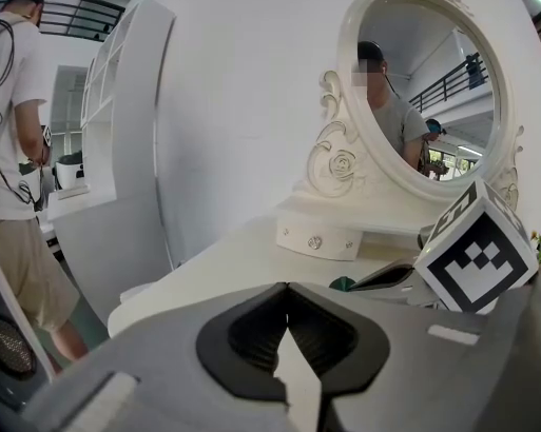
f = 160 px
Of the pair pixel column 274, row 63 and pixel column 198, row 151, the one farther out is pixel column 198, row 151.
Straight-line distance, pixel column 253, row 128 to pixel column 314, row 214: 0.366 m.
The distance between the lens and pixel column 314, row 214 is 0.293 m.
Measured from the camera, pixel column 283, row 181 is 0.485 m away.
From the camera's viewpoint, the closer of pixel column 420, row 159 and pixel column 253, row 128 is pixel column 420, row 159.
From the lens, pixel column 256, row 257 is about 0.309 m away.
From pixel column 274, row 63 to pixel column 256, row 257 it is 0.537 m.
